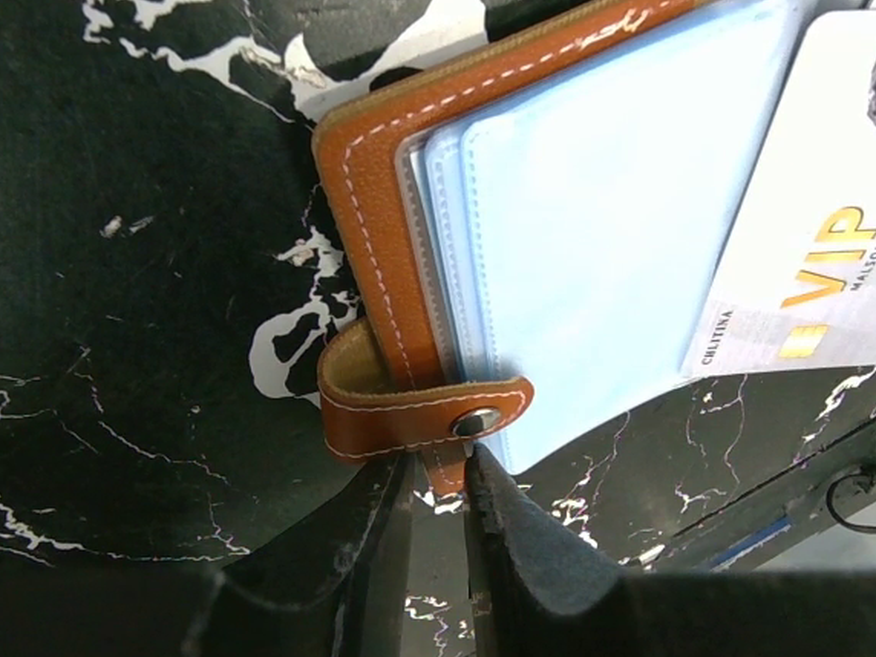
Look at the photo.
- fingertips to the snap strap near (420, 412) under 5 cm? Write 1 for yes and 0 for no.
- 1
